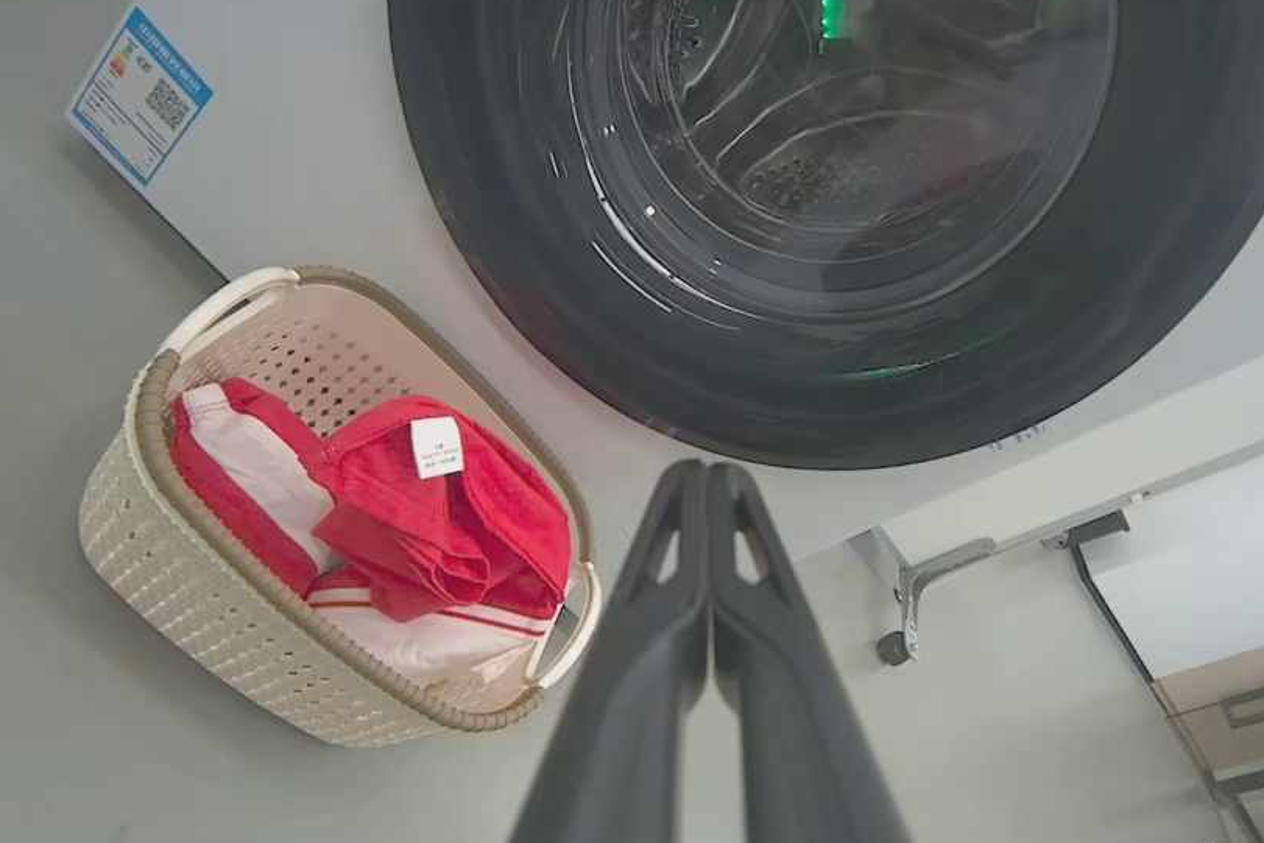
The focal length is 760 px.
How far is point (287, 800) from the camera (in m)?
0.46
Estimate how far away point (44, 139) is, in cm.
48.8
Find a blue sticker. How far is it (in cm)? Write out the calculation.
Location: (141, 95)
Edges: (94, 65), (185, 131)
Apparent span = sqrt((185 - 94)^2 + (131 - 65)^2) = 112 px
True span ≈ 7.6 cm
Depth = focal length * true span / apparent span = 760 * 7.6 / 112 = 51.6 cm
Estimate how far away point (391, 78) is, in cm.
47.9
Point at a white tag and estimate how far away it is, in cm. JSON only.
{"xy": [434, 446], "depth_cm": 40.0}
